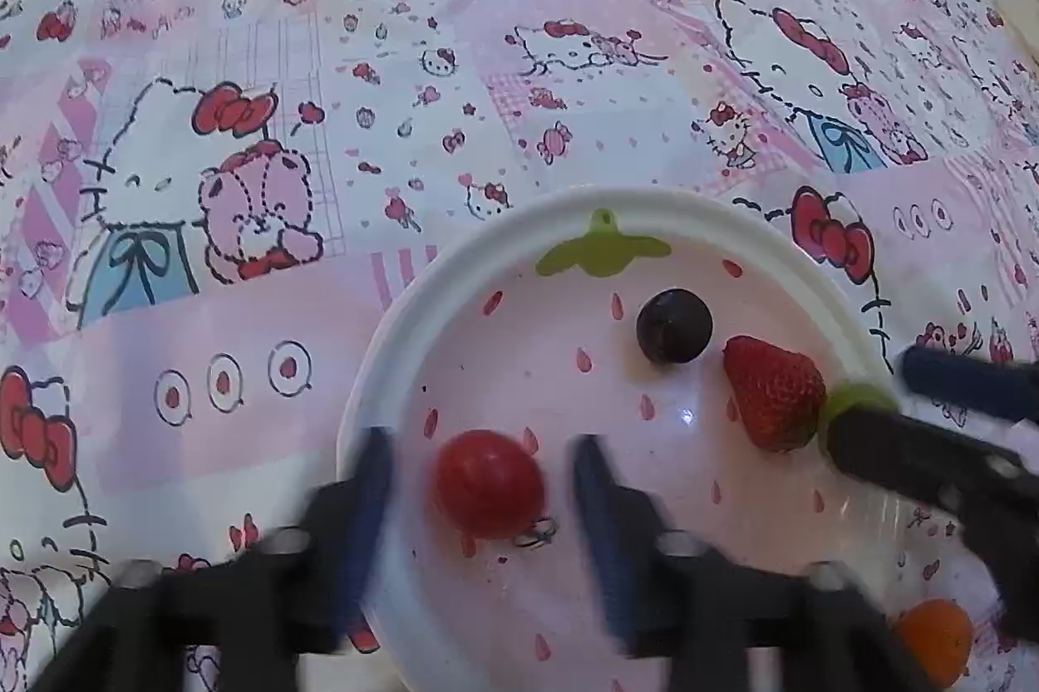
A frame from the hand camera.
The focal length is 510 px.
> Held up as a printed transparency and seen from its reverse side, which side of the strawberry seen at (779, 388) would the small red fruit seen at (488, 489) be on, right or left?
right
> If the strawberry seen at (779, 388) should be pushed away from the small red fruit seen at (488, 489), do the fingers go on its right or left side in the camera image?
left
